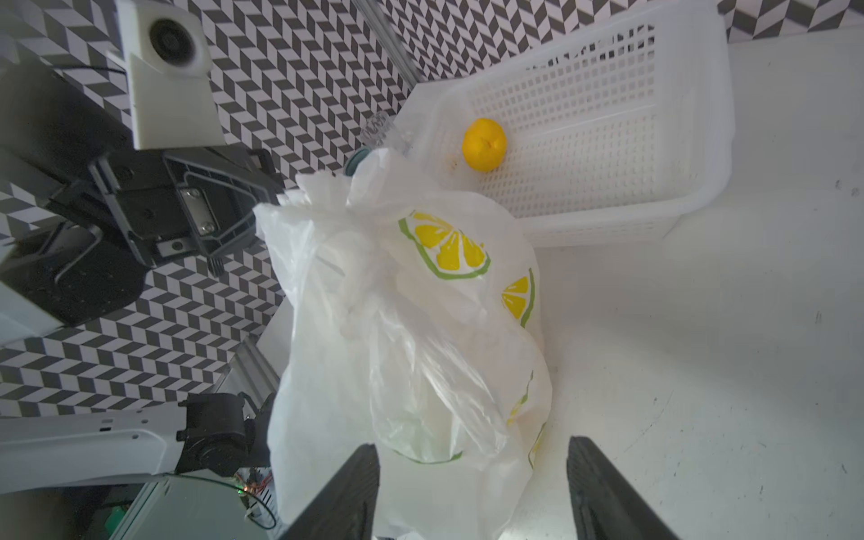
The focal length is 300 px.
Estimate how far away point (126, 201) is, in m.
0.174
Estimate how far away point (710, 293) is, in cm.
29.2
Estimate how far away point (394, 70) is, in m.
0.761
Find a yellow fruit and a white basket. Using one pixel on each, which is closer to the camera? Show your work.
Yellow fruit: at (484, 143), depth ~ 46.7 cm
White basket: at (610, 105), depth ~ 41.7 cm
Compare the depths: 41.7 < 46.7
Closer to the camera: white basket
